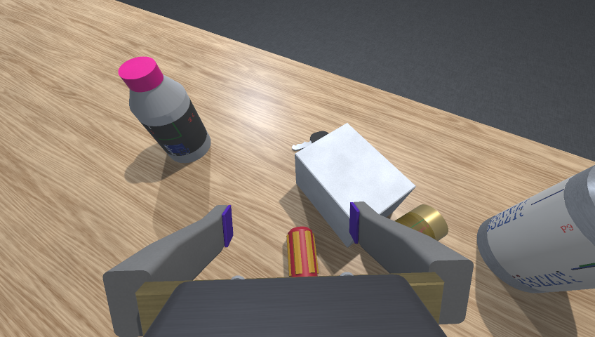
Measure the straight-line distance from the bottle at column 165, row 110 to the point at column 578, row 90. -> 228.5 cm
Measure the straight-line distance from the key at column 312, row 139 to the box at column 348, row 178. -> 10.4 cm
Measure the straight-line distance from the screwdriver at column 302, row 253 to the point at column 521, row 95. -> 193.9 cm
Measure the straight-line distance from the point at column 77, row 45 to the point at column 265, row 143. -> 39.6 cm
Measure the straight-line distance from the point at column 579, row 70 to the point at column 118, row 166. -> 252.5 cm
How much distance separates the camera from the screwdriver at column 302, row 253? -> 20.0 cm
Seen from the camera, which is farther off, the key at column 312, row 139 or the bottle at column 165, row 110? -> the key
